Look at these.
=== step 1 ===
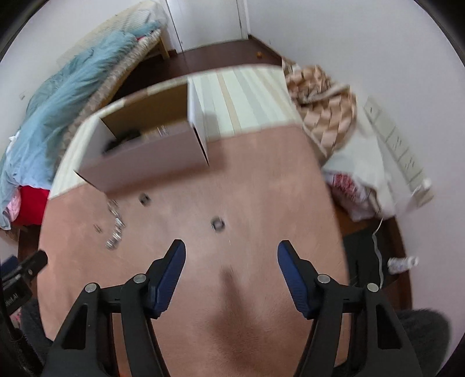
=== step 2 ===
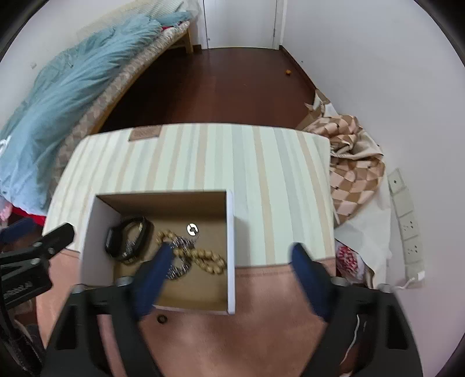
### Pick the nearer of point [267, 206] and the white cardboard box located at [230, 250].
The white cardboard box located at [230, 250]

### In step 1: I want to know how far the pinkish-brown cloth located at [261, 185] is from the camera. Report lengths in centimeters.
Around 20.5 cm

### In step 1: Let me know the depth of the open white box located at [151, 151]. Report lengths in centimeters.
Around 18.3 cm

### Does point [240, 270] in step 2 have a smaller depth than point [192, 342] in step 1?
No

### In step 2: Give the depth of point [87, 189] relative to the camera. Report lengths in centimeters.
Around 26.7 cm

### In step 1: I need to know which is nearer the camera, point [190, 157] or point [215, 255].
Point [215, 255]

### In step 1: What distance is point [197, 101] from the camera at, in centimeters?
Around 23.7 cm

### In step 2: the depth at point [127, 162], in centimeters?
Around 28.8 cm

